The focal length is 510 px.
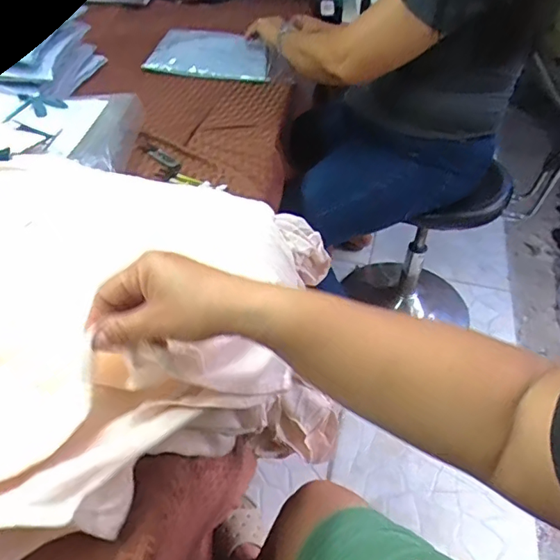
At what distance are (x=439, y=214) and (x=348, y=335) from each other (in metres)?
0.859

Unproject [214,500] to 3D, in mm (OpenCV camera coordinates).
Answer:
(-79, 265, 610)

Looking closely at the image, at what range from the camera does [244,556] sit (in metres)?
0.898

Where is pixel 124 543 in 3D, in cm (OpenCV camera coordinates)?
(-11.1, 18.8, 36.3)

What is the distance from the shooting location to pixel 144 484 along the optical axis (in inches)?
15.41

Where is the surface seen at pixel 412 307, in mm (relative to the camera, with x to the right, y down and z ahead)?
(380, 79, 1460)

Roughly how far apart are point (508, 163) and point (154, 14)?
1.228m

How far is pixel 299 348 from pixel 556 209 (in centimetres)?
208.8

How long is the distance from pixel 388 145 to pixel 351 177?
107 millimetres

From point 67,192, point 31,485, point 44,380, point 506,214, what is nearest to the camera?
point 31,485

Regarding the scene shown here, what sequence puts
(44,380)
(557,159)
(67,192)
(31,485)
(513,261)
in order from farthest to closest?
(513,261), (557,159), (67,192), (44,380), (31,485)

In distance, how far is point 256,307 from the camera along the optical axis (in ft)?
1.059

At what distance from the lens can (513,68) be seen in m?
0.975

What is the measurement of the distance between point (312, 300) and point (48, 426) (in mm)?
227

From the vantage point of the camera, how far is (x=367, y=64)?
33.83 inches

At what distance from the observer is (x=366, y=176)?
1041mm

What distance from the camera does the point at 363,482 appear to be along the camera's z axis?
1086mm

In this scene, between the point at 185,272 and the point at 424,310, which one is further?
the point at 424,310

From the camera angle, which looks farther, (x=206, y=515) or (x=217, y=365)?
(x=206, y=515)

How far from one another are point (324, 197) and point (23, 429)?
2.773 feet

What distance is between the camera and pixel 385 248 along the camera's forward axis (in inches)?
64.21

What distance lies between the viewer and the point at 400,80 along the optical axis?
0.880 metres

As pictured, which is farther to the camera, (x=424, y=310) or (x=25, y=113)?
(x=424, y=310)
